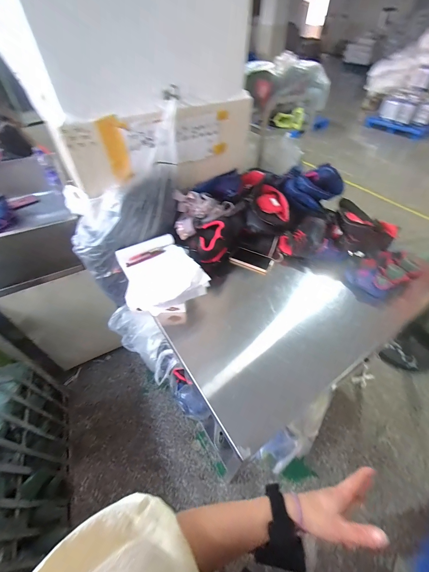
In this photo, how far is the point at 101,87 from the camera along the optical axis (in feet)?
2.408

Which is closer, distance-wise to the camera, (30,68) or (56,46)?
(56,46)

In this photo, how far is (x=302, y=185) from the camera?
0.995m

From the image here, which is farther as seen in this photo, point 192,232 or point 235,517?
point 192,232

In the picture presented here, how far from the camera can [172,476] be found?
1.125 meters

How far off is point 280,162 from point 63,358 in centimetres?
153.0

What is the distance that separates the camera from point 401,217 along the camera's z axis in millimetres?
1890

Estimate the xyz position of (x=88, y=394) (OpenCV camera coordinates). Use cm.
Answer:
(-70.4, 60.6, 136.7)

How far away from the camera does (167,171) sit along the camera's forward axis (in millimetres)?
790

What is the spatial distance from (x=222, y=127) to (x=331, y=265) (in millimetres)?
655

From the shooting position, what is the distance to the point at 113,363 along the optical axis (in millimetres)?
1491

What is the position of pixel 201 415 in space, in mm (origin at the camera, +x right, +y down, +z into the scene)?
(-48, 472, 894)

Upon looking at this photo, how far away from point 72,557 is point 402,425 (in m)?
1.617

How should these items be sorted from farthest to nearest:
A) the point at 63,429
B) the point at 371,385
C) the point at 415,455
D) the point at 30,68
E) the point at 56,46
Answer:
the point at 371,385 → the point at 415,455 → the point at 63,429 → the point at 30,68 → the point at 56,46

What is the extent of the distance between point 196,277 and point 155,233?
0.259m

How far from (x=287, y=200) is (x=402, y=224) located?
1.390m

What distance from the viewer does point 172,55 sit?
869 mm

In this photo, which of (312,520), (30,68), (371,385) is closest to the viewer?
(312,520)

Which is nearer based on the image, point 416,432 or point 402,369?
point 416,432

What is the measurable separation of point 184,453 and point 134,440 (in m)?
0.264

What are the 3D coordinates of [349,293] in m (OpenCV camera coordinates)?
(0.481, 0.026, 0.871)

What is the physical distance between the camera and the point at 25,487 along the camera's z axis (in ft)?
2.319

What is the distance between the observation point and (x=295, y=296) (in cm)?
94.4
